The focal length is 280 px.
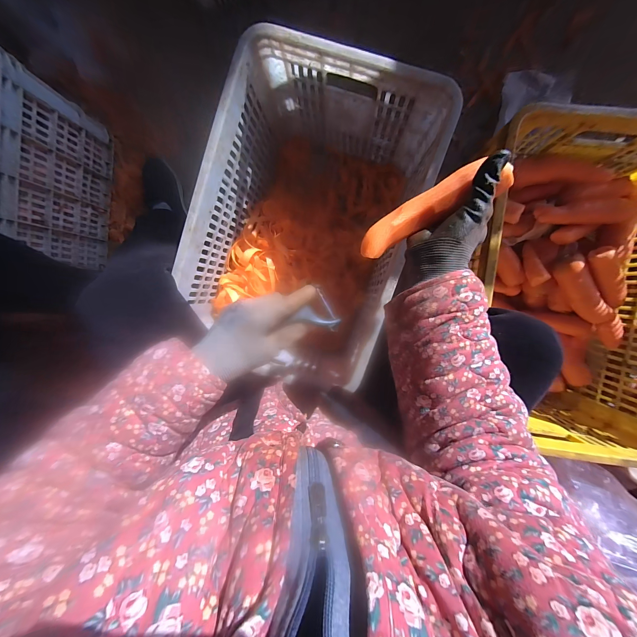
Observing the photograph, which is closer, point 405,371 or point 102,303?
point 405,371

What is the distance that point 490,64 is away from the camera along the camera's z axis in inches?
25.05

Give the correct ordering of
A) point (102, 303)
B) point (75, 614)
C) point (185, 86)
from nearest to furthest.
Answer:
point (75, 614) → point (102, 303) → point (185, 86)

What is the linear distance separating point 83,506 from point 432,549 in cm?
26.9

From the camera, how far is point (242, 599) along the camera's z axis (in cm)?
13.4

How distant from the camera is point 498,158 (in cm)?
25.2

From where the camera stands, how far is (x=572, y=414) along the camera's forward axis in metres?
0.607

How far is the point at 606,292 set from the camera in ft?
1.764

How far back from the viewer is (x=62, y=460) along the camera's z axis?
0.751ft

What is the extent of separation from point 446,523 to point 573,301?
60.3 centimetres

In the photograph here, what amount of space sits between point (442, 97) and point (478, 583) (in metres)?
0.567

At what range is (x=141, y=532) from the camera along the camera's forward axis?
0.157 meters

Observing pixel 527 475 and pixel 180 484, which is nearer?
pixel 180 484

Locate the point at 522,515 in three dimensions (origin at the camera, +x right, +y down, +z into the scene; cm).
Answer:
(14.1, 13.6, 19.2)

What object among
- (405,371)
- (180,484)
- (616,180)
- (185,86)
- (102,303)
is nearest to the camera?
(180,484)

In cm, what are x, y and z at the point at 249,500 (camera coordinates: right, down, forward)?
(-4.4, 11.5, 17.6)

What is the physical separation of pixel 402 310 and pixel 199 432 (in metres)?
0.282

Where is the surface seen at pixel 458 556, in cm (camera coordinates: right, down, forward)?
(8.0, 13.7, 16.0)

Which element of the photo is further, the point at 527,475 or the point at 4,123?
the point at 4,123

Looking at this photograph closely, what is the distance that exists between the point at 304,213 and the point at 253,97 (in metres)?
0.248

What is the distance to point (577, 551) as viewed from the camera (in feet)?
0.567

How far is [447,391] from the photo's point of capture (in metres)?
0.264

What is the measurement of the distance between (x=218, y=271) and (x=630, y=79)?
106.8 centimetres
